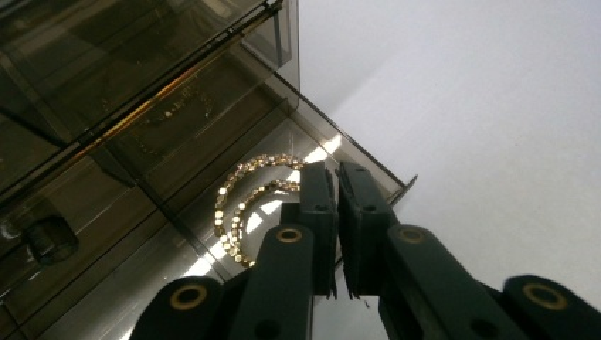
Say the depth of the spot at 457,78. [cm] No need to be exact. 17cm
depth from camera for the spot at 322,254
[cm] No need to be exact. 8cm
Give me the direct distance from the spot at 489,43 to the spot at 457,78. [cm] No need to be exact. 4cm
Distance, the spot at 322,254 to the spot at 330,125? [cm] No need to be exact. 9cm
